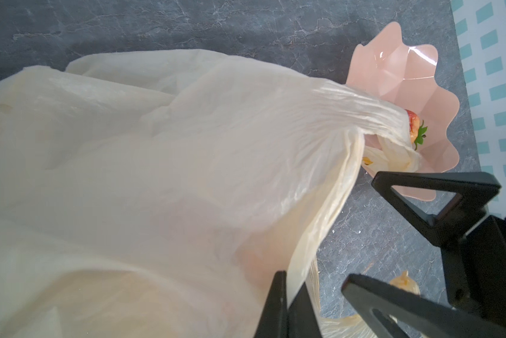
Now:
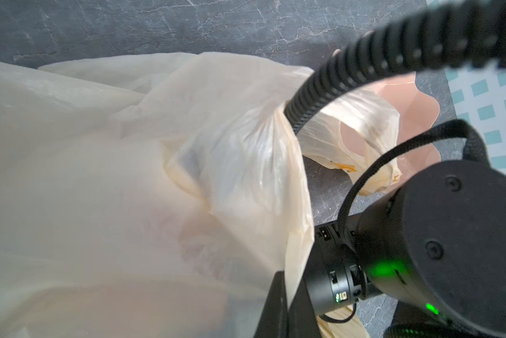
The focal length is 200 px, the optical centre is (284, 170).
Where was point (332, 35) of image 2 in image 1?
[352, 29]
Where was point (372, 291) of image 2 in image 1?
moved
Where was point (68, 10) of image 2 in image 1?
out of view
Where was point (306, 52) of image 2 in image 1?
[325, 46]
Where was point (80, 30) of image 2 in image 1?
[86, 9]
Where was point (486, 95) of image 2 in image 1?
[505, 101]
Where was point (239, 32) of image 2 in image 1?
[256, 20]
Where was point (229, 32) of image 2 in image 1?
[246, 19]
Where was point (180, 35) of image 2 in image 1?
[194, 21]
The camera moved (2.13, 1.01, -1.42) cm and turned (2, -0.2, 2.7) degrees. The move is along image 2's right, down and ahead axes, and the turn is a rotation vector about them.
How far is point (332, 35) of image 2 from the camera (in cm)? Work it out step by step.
In image 1: (352, 29)
Lens distortion: small, but non-square pixels can throw off triangulation
Depth ≈ 38.1 cm
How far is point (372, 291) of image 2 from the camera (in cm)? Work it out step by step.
In image 1: it moved, so can't triangulate
Depth ≈ 13.7 cm
